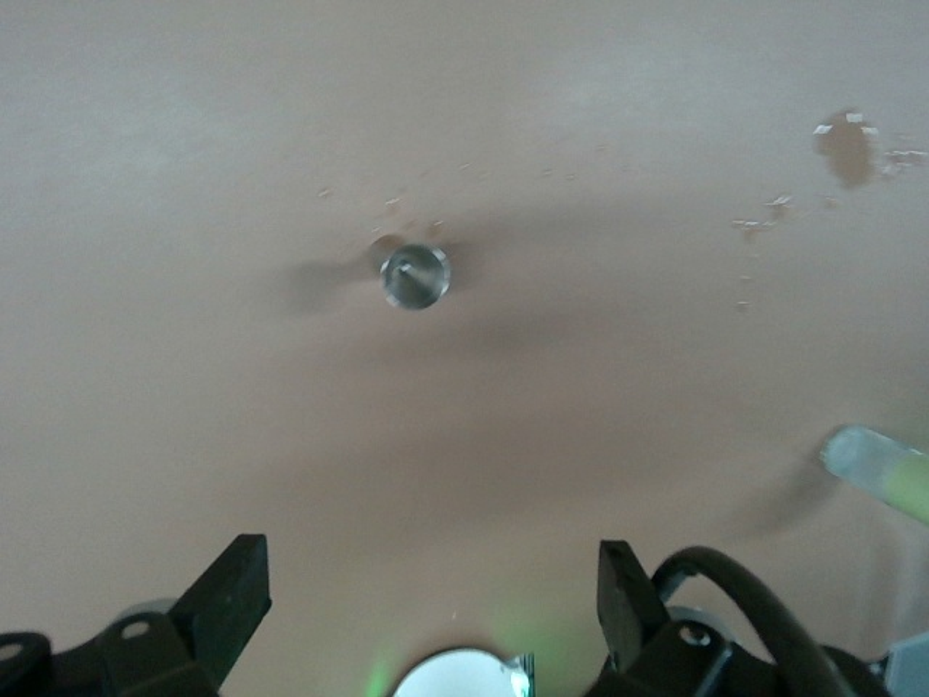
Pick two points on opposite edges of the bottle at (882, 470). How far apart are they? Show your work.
Real span ≈ 6.8 cm
Opposite edges: (871, 493), (897, 443)
Span in pixels = √((897 − 871)² + (493 − 443)²) = 56 px
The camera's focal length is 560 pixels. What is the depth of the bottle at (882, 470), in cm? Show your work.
Depth = focal length × real span ÷ span in pixels = 560 × 6.8 ÷ 56 = 68.0 cm
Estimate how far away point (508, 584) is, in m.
0.650
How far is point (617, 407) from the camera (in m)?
0.620
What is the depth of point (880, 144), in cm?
61.3
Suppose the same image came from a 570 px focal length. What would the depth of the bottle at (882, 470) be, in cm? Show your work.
Depth = focal length × real span ÷ span in pixels = 570 × 6.8 ÷ 56 = 69.2 cm
